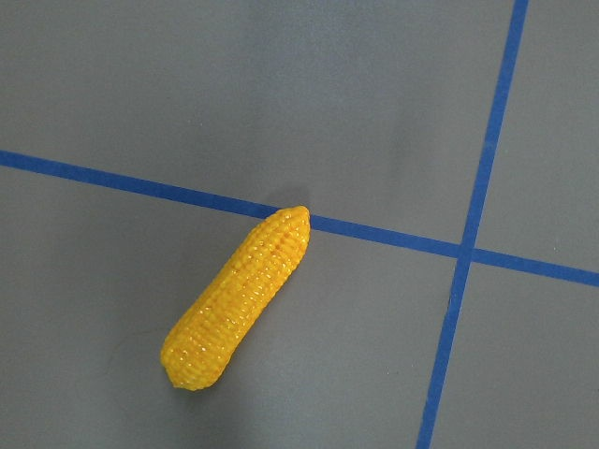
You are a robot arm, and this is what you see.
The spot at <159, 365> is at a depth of 0.299 meters.
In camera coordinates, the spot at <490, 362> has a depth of 0.314 meters.
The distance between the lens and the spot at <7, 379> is 0.293 meters.
